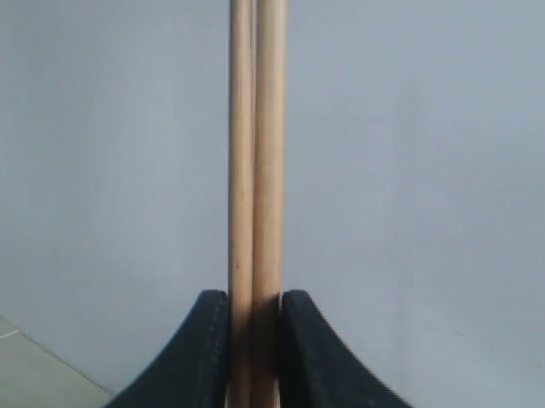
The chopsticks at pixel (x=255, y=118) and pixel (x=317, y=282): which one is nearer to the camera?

the chopsticks at pixel (x=255, y=118)

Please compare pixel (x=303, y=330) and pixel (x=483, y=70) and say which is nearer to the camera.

pixel (x=303, y=330)

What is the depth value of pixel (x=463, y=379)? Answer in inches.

13.1 inches

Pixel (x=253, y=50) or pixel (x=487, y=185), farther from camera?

pixel (x=487, y=185)

